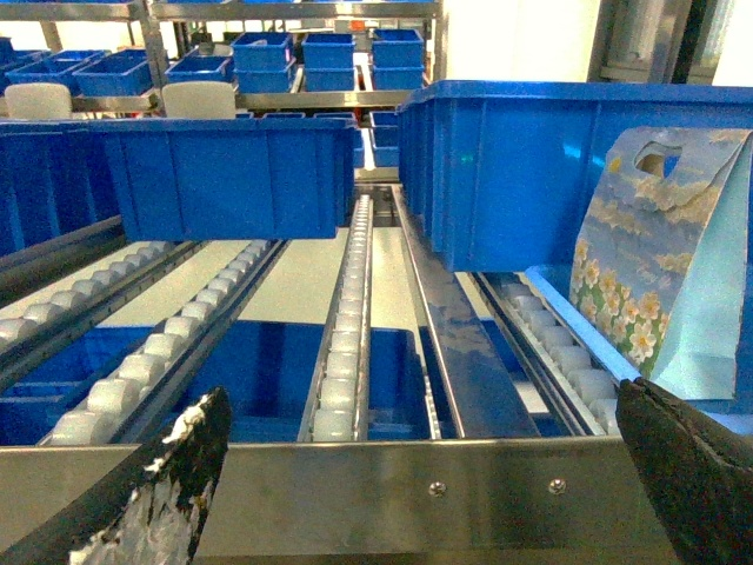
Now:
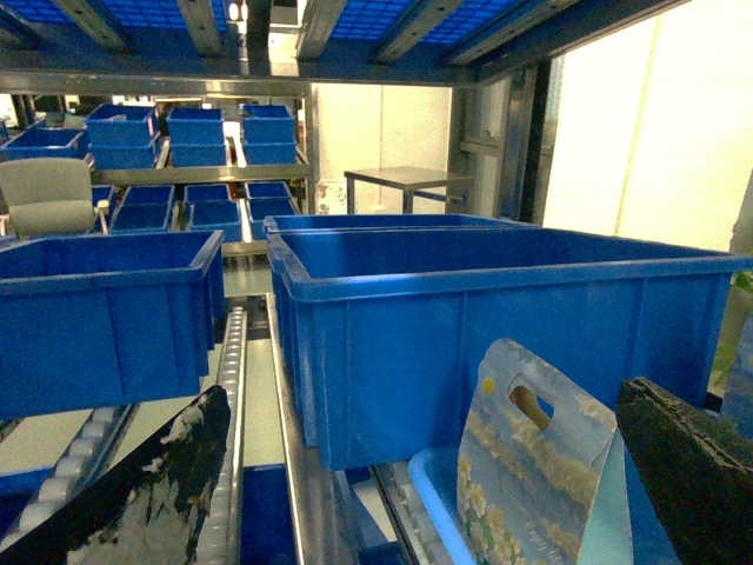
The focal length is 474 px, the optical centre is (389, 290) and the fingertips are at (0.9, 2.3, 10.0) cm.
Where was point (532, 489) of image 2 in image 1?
[649, 236]
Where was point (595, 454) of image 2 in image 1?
[720, 167]
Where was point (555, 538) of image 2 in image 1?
[667, 265]
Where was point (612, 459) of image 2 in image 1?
[738, 171]
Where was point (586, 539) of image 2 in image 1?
[698, 251]
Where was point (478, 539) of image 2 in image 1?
[587, 310]
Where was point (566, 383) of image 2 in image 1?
[699, 131]
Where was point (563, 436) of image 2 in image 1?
[687, 169]
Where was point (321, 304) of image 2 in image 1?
[460, 101]
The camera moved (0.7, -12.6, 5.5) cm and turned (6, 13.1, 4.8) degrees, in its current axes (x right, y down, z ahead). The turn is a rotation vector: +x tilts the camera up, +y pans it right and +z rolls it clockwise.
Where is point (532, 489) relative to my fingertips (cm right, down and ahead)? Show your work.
In image 1: (649, 236)
Lens distortion: small
Without the rotation = (649, 236) rotated by (-6, -13.1, -4.8) degrees = (518, 273)
Shift in y = 273 − 489 = -216 px
Pixels from centre = 273 − 290 = -17 px
Depth = (focal length × move down − pixels from centre × move ahead) / shift = (474 × (-12.6) − (-17) × 5.5) / (-216) = (-5972.4 − (-93.5)) / (-216) = -5878.9 / (-216) = 27.2 cm
Right of the camera = (x − centre x) × depth / focal length = (532 − 389) × 27.2 / 474 = 8.2 cm
Down from the camera = (y − centre y) × depth / focal length = (489 − 290) × 27.2 / 474 = 11.4 cm
From the fingertips = (right, down, depth) − fingertips = (8.2, 11.4, 27.2) − (0.9, 2.3, 10.0) = (7.3, 9.1, 17.2) cm
Between the fingers? no
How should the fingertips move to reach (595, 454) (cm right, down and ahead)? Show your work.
In image 1: (720, 167)
Lens distortion: small
Without the rotation = (720, 167) rotated by (-6, -13.1, -4.8) degrees = (566, 210)
Shift in y = 210 − 454 = -244 px
Pixels from centre = 210 − 290 = -80 px
Depth = (focal length × move down − pixels from centre × move ahead) / shift = (474 × (-12.6) − (-80) × 5.5) / (-244) = (-5972.4 − (-440)) / (-244) = -5532.4 / (-244) = 22.7 cm
Right of the camera ≈ 10.0 cm
Down from the camera ≈ 8.0 cm
From the fingertips = (right, down, depth) − fingertips = (10.0, 8.0, 22.7) − (0.9, 2.3, 10.0) = (9.1, 5.7, 12.7) cm
Between the fingers? no
